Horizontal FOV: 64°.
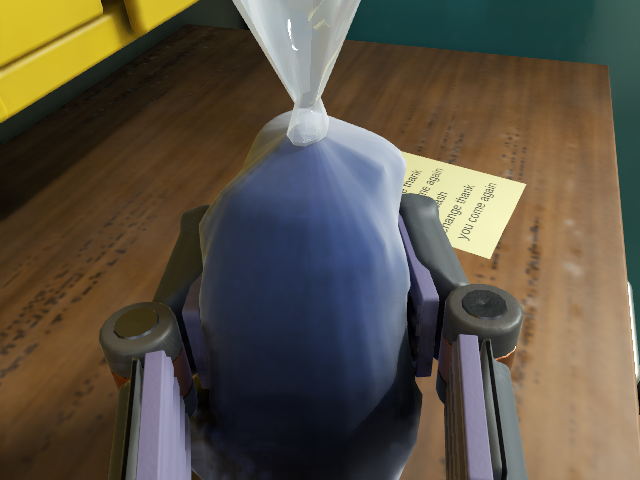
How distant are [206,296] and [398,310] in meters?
0.038

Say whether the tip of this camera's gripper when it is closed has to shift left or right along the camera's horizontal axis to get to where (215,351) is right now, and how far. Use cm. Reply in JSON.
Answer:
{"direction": "left", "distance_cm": 1.9}

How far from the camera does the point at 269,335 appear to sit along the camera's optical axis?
3.73 inches

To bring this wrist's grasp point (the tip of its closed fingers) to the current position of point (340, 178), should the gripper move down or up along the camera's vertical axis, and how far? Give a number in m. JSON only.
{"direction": "up", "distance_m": 0.019}

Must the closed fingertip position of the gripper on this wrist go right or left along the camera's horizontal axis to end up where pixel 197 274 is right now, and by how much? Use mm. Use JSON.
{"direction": "left", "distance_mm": 25}

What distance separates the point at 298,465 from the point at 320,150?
6.3 cm

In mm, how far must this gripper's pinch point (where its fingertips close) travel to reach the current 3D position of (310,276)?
44

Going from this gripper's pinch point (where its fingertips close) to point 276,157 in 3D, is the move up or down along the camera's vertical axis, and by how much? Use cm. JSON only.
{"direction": "up", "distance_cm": 2.3}

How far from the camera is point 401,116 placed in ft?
1.182

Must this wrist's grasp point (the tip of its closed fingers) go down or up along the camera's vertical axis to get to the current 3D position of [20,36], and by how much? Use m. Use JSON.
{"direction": "up", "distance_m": 0.059}

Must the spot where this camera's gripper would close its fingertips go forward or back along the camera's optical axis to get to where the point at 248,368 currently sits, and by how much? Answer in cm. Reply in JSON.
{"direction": "back", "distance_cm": 3.9}

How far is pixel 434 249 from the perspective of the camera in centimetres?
11.8

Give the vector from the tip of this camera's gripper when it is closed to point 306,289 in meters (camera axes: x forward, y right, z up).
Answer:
(-0.044, 0.000, -0.002)

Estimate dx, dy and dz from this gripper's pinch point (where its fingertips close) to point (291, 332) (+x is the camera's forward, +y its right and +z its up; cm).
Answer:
(-4.3, -0.3, -1.0)

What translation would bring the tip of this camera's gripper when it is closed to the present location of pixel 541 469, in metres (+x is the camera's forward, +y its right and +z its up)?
(0.039, 0.078, -0.072)

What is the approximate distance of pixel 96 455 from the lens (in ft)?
0.609

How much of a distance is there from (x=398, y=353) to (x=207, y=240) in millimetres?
44

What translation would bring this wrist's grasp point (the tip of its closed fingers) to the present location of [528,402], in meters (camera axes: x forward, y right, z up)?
(0.058, 0.081, -0.055)

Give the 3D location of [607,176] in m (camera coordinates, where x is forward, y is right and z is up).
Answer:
(0.298, 0.166, 0.037)

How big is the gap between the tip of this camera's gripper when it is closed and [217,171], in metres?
0.199
